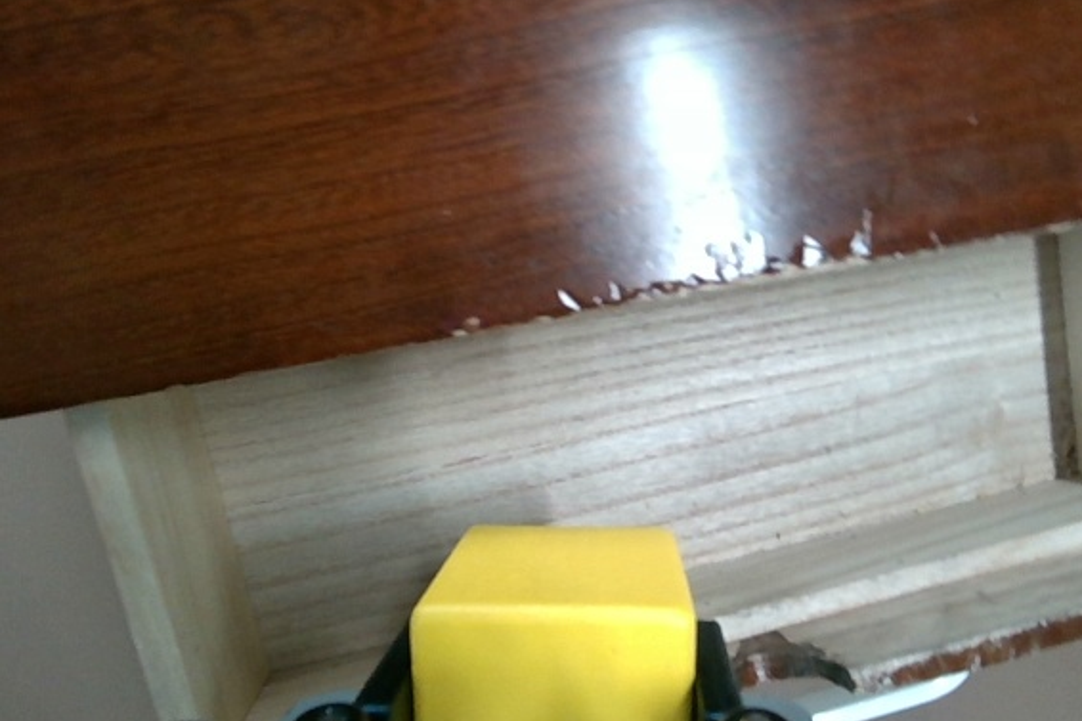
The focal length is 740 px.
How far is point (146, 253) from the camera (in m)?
0.147
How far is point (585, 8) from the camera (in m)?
0.155
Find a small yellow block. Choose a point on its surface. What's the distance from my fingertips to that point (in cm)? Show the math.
Where the fingertips would meet: at (567, 660), depth ≈ 16.4 cm
Small yellow block: at (555, 635), depth ≈ 12.6 cm
Forward = object depth - fingertip depth = 12.6 - 16.4 = -3.8 cm
Right of the fingertips ≈ 0.0 cm
Down from the fingertips ≈ -1.8 cm
Total distance = √(forward² + right² + down²) = √((-3.8)² + 0.0² + (-1.8)²) = 4.2 cm
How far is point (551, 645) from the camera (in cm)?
12.6
